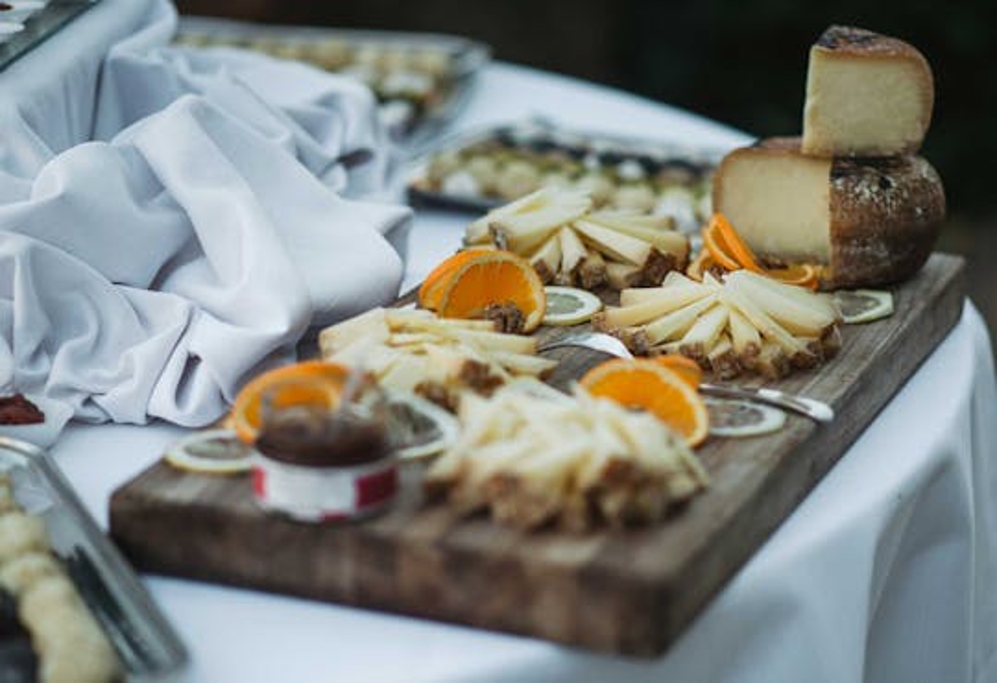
Question: Check which of the aged cheese at (x=833, y=211) and the silver serving dish at (x=357, y=39) is farther from the camera.
Answer: The silver serving dish.

Question: Straight-line distance, the metal serving tray at (x=554, y=146) to the citrus slice at (x=652, y=394)?
Answer: Roughly 0.82 m.

Question: How far does the camera sit from the metal utensil at (x=704, y=388)?
Answer: Roughly 1.59 m.

Question: Looking at this photo, what's the depth of the citrus slice at (x=652, y=394)?
Answer: Roughly 1.53 m.

